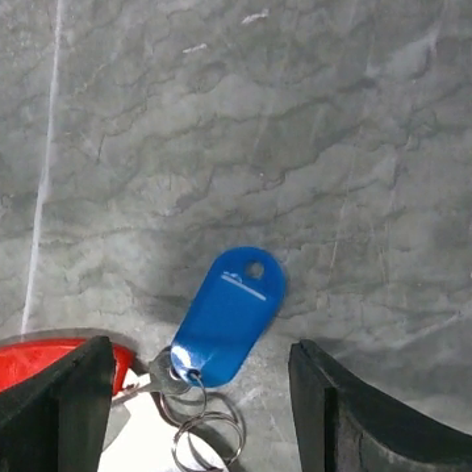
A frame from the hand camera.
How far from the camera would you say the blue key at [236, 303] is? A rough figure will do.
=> Around 15 cm.
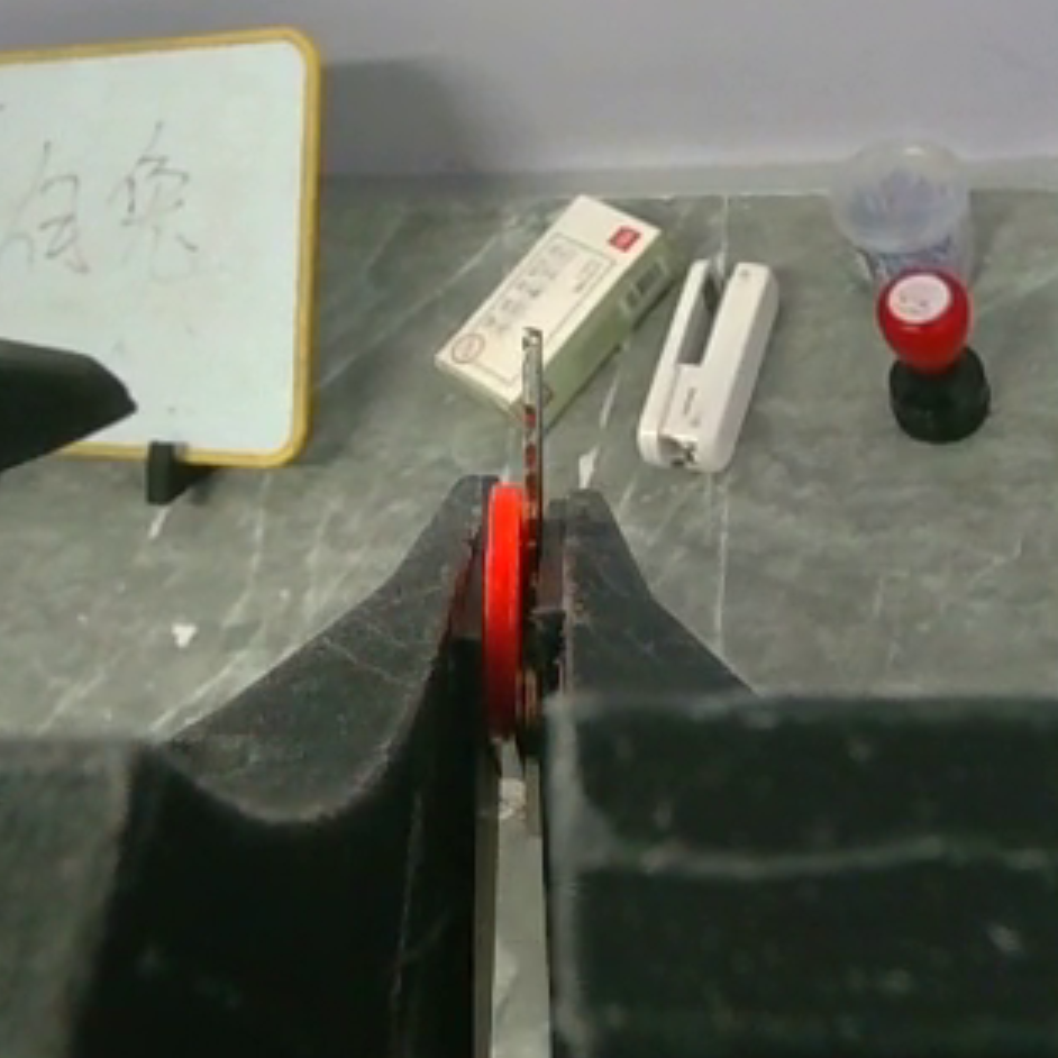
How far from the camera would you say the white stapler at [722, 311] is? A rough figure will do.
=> Around 60 cm.
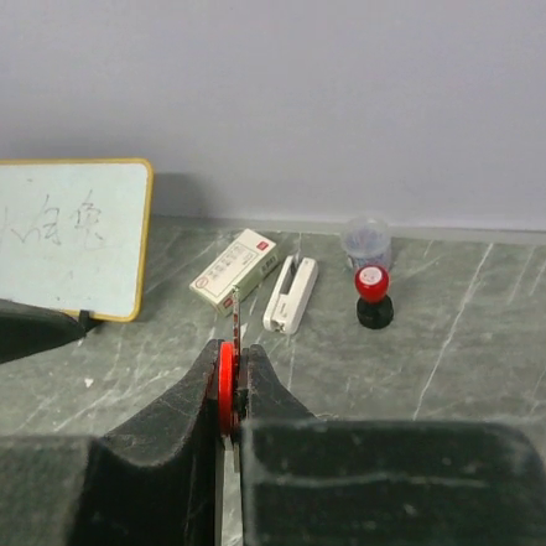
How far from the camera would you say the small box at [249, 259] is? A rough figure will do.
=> Around 62 cm.
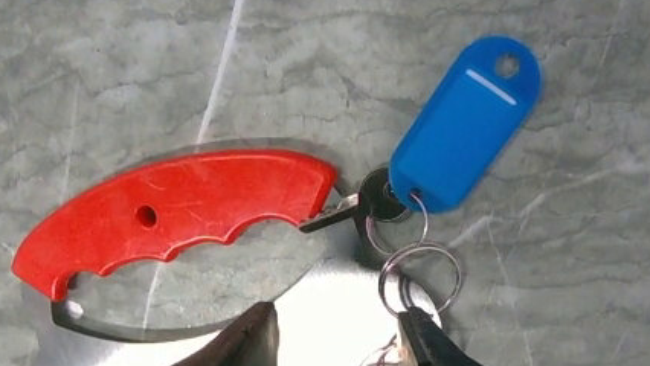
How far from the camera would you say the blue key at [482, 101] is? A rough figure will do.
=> Around 15 cm.
